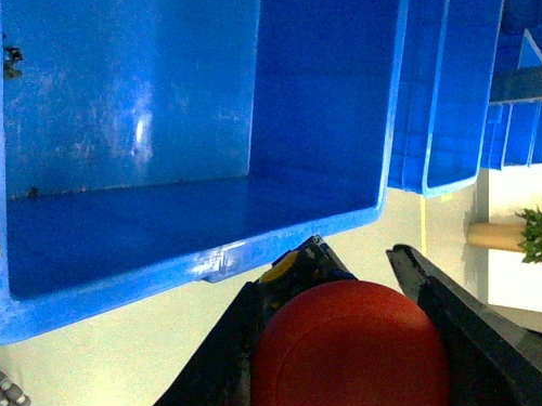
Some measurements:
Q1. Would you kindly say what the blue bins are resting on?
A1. A pale, cream-coloured surface

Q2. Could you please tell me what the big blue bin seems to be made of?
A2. Plastic

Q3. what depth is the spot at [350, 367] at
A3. 0.073 m.

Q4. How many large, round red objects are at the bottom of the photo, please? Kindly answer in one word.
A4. One

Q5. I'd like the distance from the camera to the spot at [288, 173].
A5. 0.471 m.

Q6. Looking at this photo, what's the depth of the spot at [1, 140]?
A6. 0.150 m.

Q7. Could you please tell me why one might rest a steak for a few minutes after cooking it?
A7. To keep it juicy

